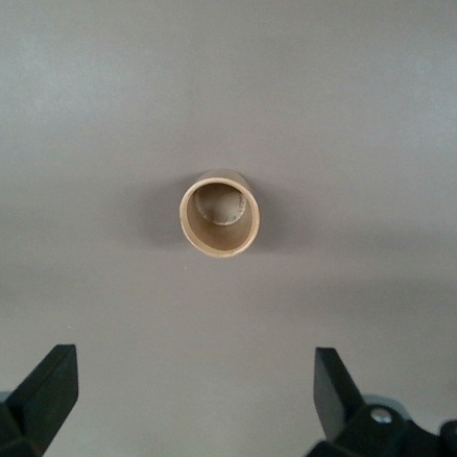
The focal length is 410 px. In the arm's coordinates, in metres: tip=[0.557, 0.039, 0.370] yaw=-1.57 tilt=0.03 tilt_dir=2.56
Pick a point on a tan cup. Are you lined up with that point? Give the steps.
Tan cup: pixel (218, 207)
Where the gripper would land: (221, 213)
Offset right in the image ≈ -0.003 m
Offset up in the image ≈ 0.009 m
Image right, in the arm's axes = (cos(yaw), sin(yaw)) = (cos(-1.57), sin(-1.57)) = (0.001, -1.000)
Image up, in the arm's axes = (-sin(yaw), cos(yaw)) = (1.000, 0.001)
Move = offset right × image right + offset up × image up = -0.003 × (0.001, -1.000) + 0.009 × (1.000, 0.001) = (0.009, 0.003) m
Goal = tip + move = (0.557, 0.039) + (0.009, 0.003) = (0.566, 0.042) m
Length of the move = √(0.009² + 0.003²) = 0.009 m
Lined up (within 0.02 m)? 0.009 < 0.02, so yes
